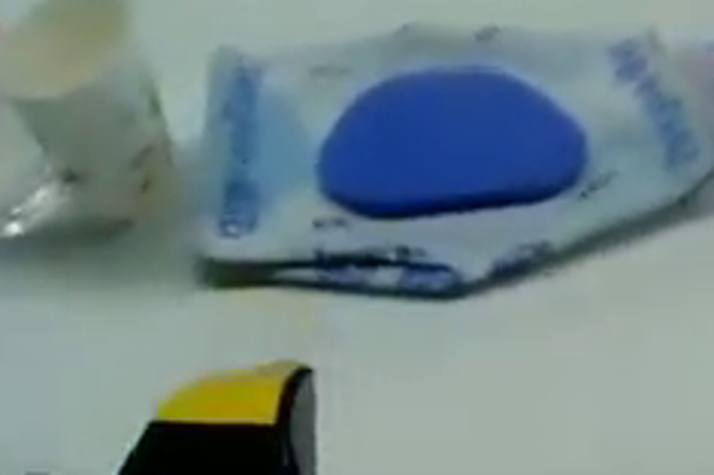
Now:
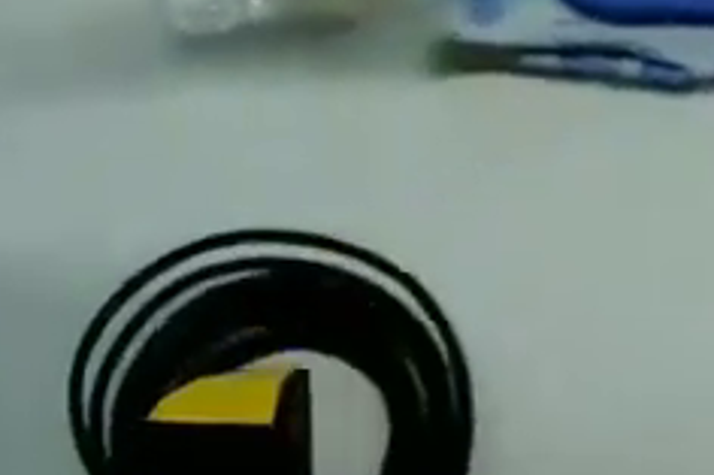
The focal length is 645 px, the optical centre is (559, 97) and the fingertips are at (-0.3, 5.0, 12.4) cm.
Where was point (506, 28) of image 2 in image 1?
[261, 239]
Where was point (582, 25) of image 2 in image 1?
[344, 226]
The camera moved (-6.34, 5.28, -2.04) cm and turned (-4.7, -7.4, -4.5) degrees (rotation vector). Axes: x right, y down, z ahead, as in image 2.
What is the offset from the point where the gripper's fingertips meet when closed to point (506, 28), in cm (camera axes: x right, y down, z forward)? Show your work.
Match in image 1: (261, 239)
Lens distortion: too large to triangulate
Depth by eye ≈ 25.3 cm
Right of the camera = (x − centre x) × depth ÷ focal length = (506 − 559) × 25.3 ÷ 645 = -2.1 cm
Down from the camera = (y − centre y) × depth ÷ focal length = (28 − 97) × 25.3 ÷ 645 = -2.7 cm
From the fingertips = (right, down, depth) − fingertips = (-2.1, -2.7, 25.3) − (-0.3, 5.0, 12.4) = (-1.8, -7.7, 12.9) cm
Is that point where the fingertips would close? no
